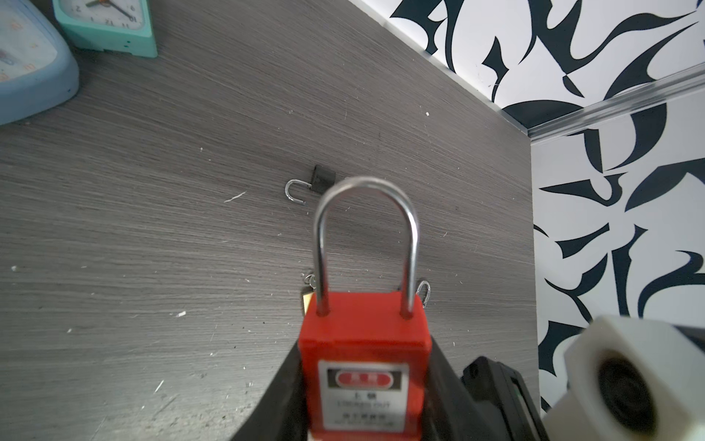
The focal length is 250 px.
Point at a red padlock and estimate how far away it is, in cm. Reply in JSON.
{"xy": [363, 342], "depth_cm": 7.1}
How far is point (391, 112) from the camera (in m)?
0.416
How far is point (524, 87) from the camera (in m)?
0.585
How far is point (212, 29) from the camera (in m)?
0.280
